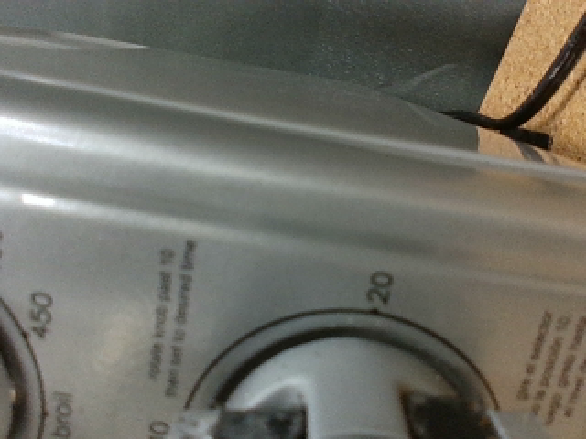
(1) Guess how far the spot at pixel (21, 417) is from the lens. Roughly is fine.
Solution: 74 mm
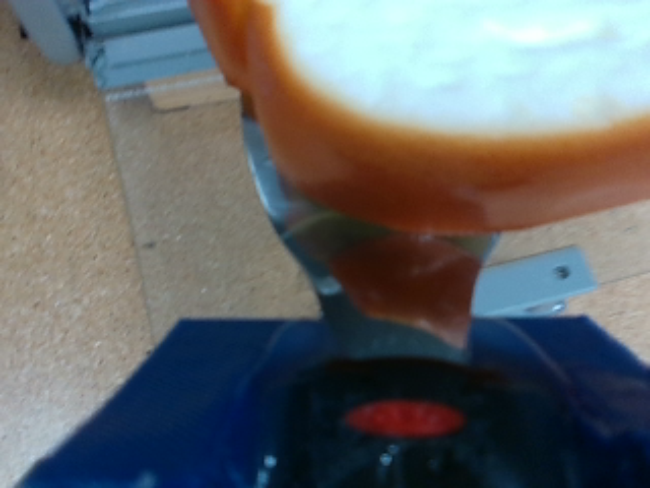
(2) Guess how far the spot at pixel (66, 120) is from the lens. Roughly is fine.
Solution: 364 mm
